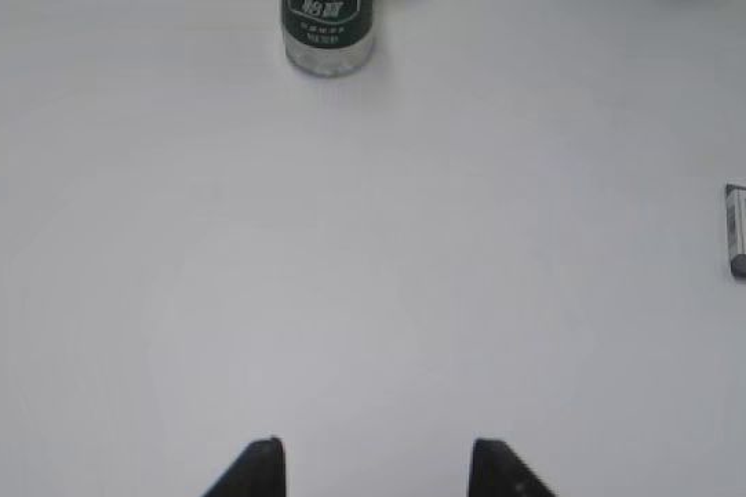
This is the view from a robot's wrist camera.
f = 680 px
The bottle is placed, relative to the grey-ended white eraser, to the left in this shot.
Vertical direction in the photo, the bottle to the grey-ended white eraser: down.
